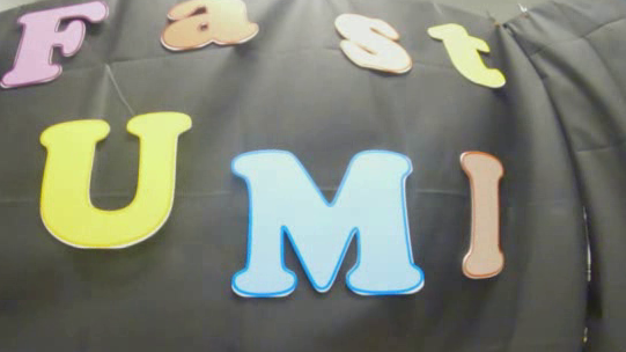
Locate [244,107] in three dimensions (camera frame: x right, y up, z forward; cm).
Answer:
(-15.0, 18.7, 85.9)

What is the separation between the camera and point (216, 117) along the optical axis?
2.784 ft

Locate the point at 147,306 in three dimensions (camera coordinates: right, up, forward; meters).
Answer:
(-0.312, -0.282, 0.616)

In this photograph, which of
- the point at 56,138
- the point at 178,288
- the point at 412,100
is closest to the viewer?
the point at 178,288

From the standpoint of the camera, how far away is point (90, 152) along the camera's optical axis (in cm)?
75.6

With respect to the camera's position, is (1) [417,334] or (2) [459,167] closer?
(1) [417,334]

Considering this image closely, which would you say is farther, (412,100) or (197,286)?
(412,100)

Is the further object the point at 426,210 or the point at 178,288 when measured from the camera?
the point at 426,210

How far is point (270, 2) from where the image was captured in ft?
3.445

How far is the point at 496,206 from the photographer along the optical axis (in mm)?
887

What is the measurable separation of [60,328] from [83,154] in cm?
46.3

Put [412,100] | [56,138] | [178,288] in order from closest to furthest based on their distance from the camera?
[178,288]
[56,138]
[412,100]

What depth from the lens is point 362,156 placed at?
32.36 inches

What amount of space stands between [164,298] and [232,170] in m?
0.335

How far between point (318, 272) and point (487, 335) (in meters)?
0.505

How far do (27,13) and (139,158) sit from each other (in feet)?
3.018

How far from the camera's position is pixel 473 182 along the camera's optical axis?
0.886 meters

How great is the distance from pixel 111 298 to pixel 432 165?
2.598ft

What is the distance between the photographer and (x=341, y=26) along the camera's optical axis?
100.0 centimetres

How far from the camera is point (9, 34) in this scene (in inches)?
35.42

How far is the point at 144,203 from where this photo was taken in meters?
0.718

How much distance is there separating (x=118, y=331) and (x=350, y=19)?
3.615ft

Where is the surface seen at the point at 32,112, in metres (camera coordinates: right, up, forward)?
(-0.709, 0.242, 0.779)
